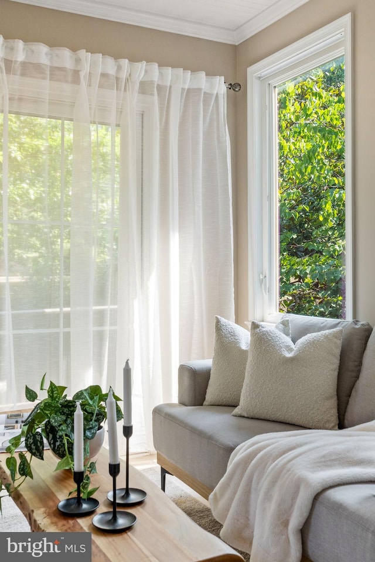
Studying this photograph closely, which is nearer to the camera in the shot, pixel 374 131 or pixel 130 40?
pixel 374 131

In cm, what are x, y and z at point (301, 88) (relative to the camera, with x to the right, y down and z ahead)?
(72, -122, 347)

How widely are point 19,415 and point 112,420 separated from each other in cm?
135

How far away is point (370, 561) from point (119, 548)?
676mm

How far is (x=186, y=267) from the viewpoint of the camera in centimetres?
368

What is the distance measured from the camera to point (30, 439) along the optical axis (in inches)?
64.8

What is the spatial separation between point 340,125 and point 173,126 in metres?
1.08

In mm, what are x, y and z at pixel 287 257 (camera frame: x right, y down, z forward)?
(662, -156, 3604)

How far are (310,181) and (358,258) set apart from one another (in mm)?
679

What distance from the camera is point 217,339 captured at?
2.86m

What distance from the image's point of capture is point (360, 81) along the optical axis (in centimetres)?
291

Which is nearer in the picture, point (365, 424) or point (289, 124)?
point (365, 424)

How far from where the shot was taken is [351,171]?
9.68 feet

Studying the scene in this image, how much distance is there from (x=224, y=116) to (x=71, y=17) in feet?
3.80

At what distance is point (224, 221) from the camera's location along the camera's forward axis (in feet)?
12.4

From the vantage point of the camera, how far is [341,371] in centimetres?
247

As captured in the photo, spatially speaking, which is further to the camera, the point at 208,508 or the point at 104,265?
the point at 104,265

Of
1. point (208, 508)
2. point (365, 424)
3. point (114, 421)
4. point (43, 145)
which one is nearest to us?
point (114, 421)

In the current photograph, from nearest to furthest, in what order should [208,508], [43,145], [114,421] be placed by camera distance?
1. [114,421]
2. [208,508]
3. [43,145]

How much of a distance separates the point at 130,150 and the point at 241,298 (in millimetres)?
1313

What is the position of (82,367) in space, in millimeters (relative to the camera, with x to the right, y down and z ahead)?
(-636, 526, 3307)

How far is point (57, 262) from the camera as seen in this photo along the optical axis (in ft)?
10.8

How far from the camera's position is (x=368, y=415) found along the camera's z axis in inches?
89.4
